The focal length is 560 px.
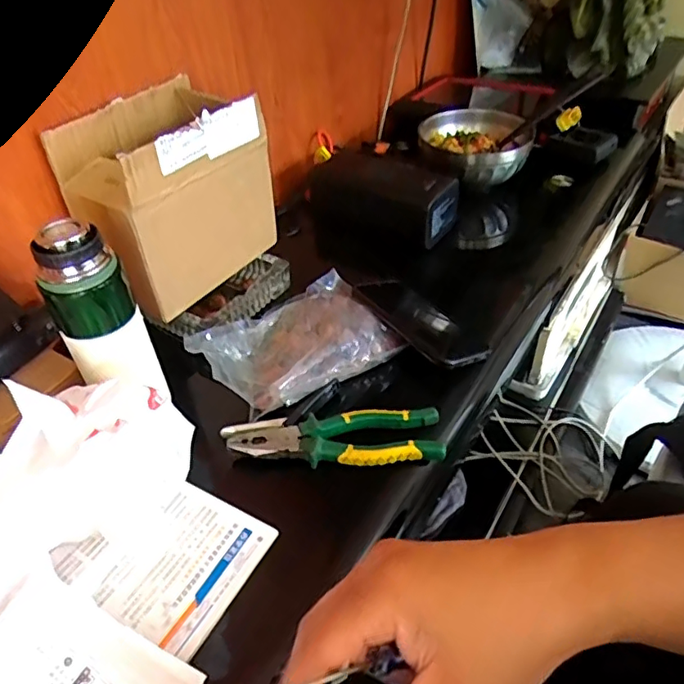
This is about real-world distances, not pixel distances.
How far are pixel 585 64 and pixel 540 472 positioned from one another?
0.75m

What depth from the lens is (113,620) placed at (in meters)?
0.40

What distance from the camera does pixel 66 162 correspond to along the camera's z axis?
54.6 centimetres

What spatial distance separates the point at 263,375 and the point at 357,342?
10.3 cm

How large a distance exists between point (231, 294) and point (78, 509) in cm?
31.8

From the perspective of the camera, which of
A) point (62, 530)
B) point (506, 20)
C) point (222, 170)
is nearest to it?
point (62, 530)

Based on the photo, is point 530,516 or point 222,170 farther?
point 530,516

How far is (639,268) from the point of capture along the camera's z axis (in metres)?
1.12

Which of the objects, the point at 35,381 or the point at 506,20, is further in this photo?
the point at 506,20

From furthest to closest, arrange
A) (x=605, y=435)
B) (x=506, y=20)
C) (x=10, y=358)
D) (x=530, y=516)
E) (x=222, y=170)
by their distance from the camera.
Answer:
(x=506, y=20) > (x=605, y=435) > (x=530, y=516) > (x=222, y=170) > (x=10, y=358)

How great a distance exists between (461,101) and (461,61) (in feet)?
0.27

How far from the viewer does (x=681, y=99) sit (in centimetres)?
144.5

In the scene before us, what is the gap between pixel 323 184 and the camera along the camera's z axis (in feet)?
2.63

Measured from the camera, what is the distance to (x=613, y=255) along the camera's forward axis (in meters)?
1.13

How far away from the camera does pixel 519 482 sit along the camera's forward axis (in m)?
0.83

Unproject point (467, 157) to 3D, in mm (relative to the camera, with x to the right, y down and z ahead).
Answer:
(185, -272, 829)

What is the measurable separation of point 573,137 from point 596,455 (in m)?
0.53

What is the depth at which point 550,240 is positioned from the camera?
1.14 metres

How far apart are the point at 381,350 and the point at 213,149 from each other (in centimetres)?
26.5

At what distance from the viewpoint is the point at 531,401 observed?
966 mm

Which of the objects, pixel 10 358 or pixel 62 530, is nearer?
pixel 62 530

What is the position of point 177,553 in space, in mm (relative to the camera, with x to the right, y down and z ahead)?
(-132, 170, 452)

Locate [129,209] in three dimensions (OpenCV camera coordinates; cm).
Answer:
(-19.5, -12.1, 51.6)
